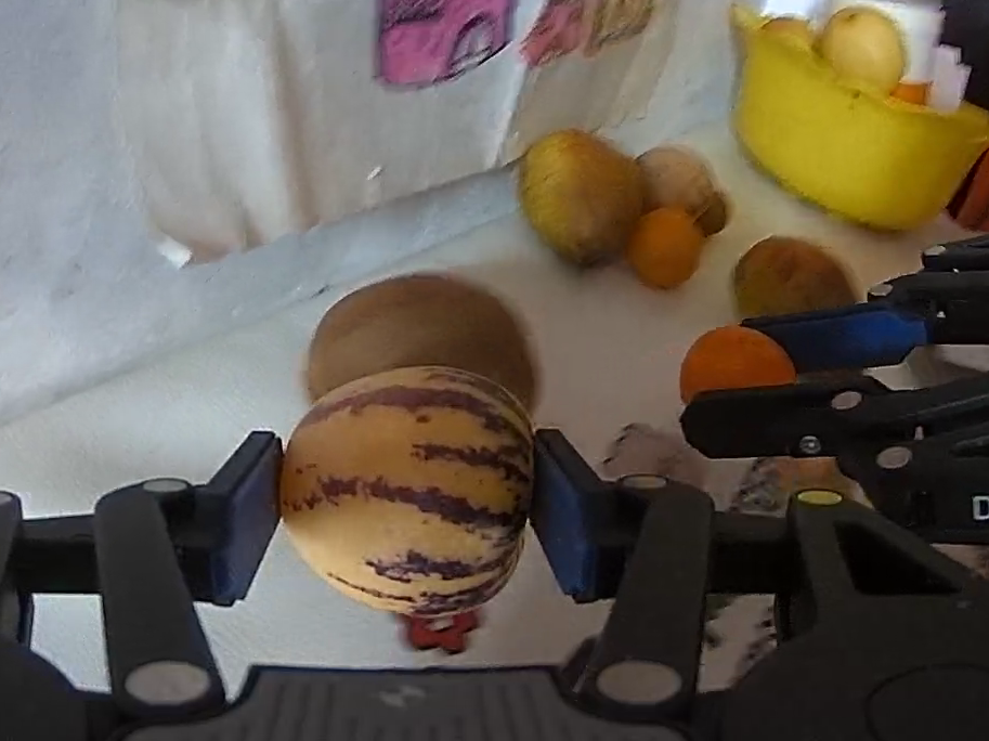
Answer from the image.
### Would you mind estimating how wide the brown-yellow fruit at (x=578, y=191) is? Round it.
Roughly 2 in.

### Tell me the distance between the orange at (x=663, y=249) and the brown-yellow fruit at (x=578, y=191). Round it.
Roughly 2 in.

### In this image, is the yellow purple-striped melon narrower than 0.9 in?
Nope.

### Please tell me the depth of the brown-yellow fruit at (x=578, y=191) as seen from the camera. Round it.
Roughly 13 in.

